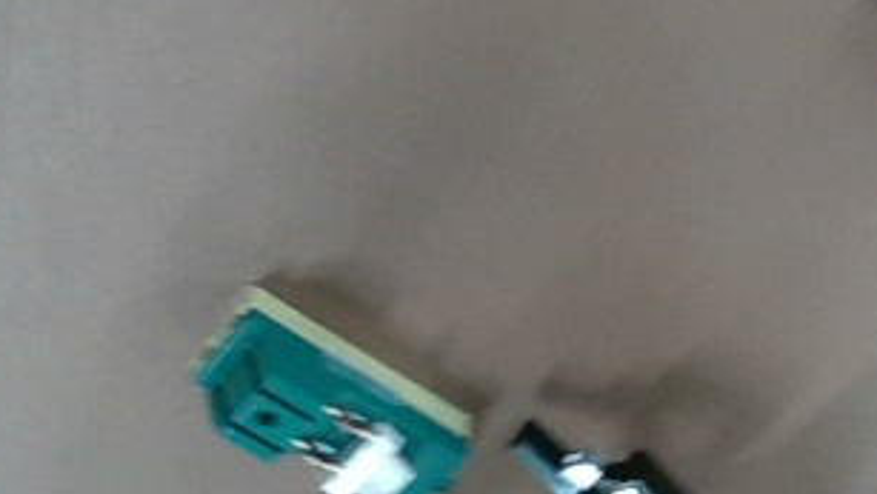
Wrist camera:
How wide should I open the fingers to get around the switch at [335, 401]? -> Around 5.3 centimetres, I'd say.
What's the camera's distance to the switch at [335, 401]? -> Its depth is about 46.4 centimetres.
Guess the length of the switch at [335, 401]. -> Roughly 12.4 centimetres at its longest.
